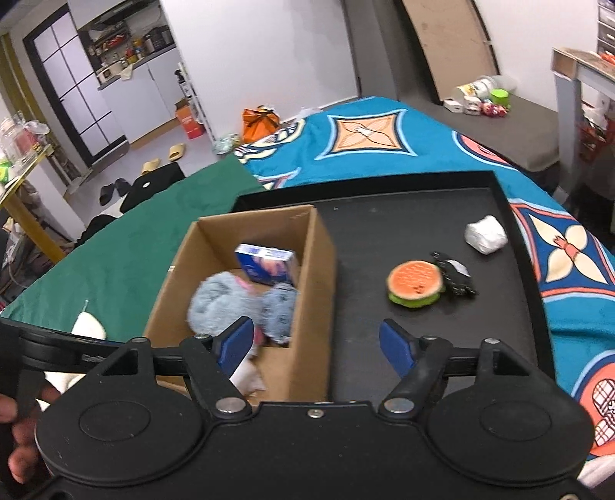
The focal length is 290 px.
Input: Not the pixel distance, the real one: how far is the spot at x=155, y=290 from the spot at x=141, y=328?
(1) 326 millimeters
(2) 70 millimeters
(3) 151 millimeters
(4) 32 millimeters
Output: 2
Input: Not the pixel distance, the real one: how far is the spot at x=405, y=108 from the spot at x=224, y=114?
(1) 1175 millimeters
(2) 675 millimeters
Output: 1
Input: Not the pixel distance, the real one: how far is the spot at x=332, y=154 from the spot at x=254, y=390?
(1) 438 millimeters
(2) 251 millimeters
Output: 1
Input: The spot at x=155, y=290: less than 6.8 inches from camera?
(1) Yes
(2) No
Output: 2
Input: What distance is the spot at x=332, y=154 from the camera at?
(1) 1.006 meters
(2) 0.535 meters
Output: 2
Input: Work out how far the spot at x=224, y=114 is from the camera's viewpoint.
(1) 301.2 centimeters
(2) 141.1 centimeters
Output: 2
